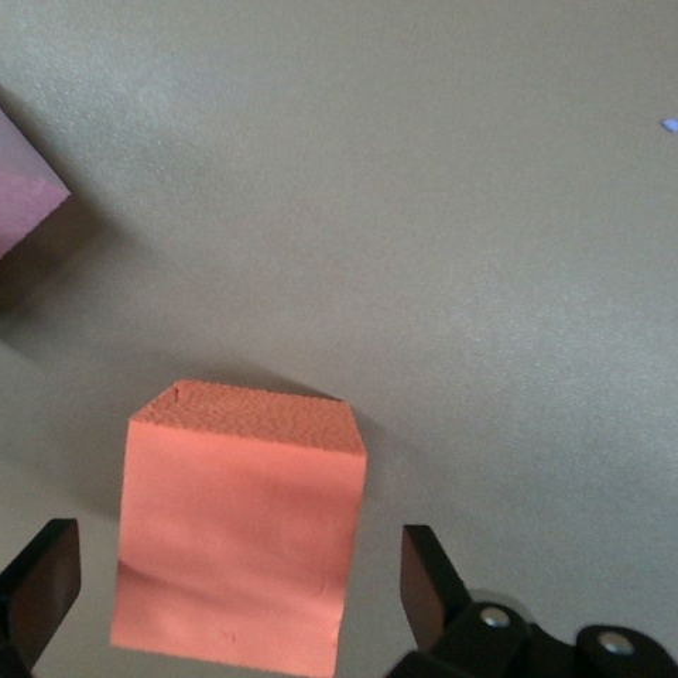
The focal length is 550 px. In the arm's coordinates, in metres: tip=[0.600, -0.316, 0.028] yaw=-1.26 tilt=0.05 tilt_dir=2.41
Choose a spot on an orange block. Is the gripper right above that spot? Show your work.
Orange block: pixel (235, 544)
Going straight down, the gripper lands at: (241, 552)
Error right in the image ≈ 0.002 m
Error up in the image ≈ 0.015 m
Image right, in the arm's axes = (cos(yaw), sin(yaw)) = (cos(-1.26), sin(-1.26)) = (0.306, -0.952)
Image up, in the arm's axes = (-sin(yaw), cos(yaw)) = (0.952, 0.306)
Move = error right × image right + error up × image up = 0.002 × (0.306, -0.952) + 0.015 × (0.952, 0.306) = (0.015, 0.003) m
Target = tip + move = (0.600, -0.316) + (0.015, 0.003) = (0.615, -0.313) m
Distance to move = √(0.015² + 0.003²) = 0.015 m
Lined up (within 0.02 m)? 0.015 < 0.02, so yes
